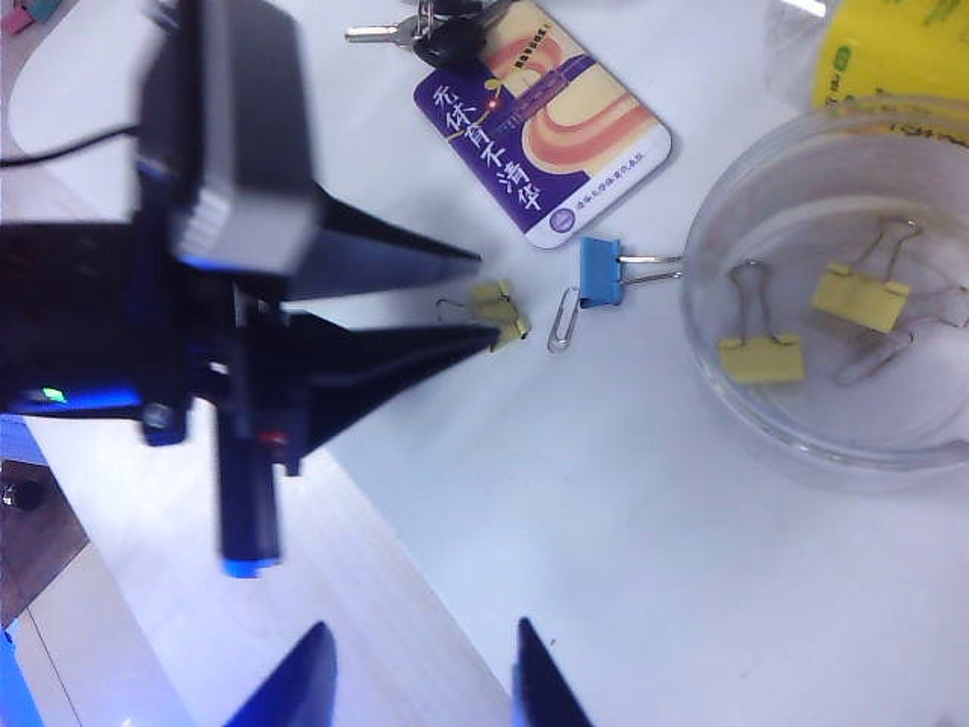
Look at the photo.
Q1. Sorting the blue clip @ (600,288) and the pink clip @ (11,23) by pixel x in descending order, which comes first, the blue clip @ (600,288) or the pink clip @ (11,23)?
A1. The blue clip

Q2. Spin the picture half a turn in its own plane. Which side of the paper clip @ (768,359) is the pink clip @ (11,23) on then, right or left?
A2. Right

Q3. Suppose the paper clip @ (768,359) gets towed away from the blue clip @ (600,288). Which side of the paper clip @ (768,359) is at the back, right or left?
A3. Left

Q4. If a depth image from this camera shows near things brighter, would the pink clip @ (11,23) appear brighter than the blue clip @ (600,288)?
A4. No

